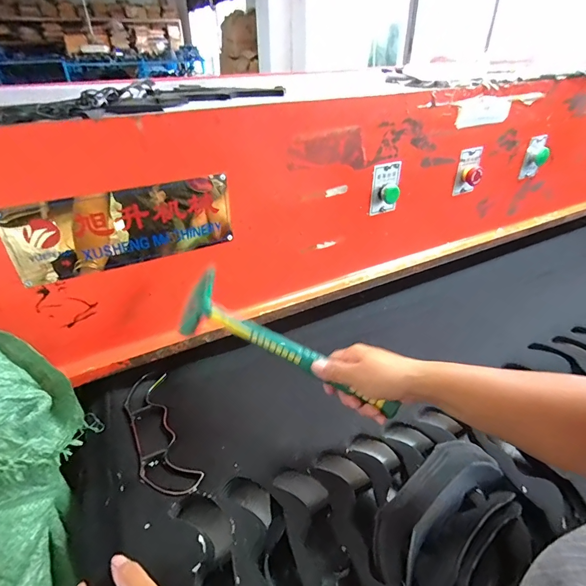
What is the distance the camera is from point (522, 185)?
889mm

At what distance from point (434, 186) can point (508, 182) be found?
0.245m

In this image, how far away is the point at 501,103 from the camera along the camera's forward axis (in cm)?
71.3

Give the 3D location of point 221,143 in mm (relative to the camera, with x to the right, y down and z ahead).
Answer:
(-96, -202, 504)

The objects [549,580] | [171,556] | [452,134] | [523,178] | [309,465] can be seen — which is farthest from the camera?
[523,178]

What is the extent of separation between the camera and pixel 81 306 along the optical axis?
0.518m

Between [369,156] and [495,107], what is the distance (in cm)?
29.2

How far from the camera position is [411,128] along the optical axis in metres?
0.637

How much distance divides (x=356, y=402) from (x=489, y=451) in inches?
8.57

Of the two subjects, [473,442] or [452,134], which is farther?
[452,134]

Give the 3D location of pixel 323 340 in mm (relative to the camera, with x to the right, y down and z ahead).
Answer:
(64, 99, 771)

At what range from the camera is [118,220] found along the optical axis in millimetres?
483

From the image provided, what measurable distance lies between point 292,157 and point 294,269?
0.204 metres

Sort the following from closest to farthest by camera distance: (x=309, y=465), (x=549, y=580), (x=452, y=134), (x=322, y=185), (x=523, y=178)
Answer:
1. (x=549, y=580)
2. (x=309, y=465)
3. (x=322, y=185)
4. (x=452, y=134)
5. (x=523, y=178)

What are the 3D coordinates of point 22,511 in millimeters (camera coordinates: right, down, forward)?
(-297, 240, 410)

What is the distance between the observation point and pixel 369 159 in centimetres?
63.2

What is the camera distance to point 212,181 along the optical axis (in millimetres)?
513

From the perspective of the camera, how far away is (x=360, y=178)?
2.115 feet

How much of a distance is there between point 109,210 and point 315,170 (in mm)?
307

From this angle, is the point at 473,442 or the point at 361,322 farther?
the point at 361,322

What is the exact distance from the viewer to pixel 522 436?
0.381 meters

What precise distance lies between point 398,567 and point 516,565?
0.417 ft

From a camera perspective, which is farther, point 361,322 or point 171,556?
point 361,322
